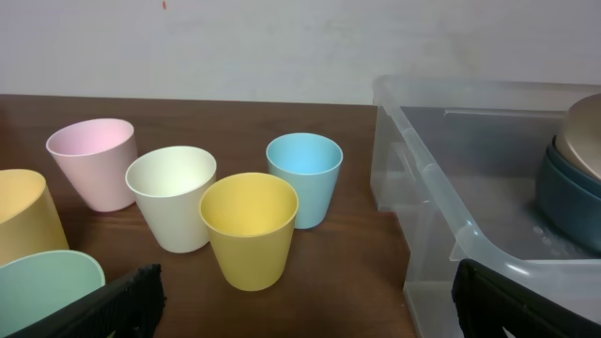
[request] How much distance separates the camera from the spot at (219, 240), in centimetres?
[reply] 22.2cm
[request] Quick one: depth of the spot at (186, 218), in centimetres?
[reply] 26.4cm
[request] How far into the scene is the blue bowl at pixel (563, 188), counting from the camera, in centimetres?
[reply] 30.8cm
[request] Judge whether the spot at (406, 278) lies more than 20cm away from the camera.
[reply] yes
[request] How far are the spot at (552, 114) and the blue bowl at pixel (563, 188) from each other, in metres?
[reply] 0.110m
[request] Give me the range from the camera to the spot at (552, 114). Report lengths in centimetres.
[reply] 36.5cm
